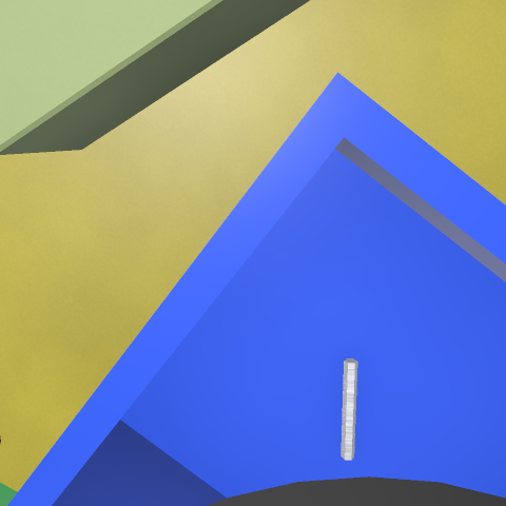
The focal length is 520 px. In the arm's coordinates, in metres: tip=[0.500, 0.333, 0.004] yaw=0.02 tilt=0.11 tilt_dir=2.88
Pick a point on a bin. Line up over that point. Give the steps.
Bin: pixel (325, 305)
Spot straight below the gripper: (289, 315)
Gap right in the image ≈ 0.010 m
Gap up in the image ≈ 0.004 m
Image right, in the arm's axes = (cos(yaw), sin(yaw)) = (cos(0.02), sin(0.02)) = (1.000, 0.020)
Image up, in the arm's axes = (-sin(yaw), cos(yaw)) = (-0.020, 1.000)
Move = gap right * image right + gap up * image up = 0.010 * (1.000, 0.020) + 0.004 * (-0.020, 1.000) = (0.010, 0.004) m
New position = tip + move = (0.500, 0.333) + (0.010, 0.004) = (0.510, 0.337) m
Distance to move = sqrt(0.010^2 + 0.004^2) = 0.011 m
Lined up before the move (within 0.02 m)? 0.011 < 0.02, so yes
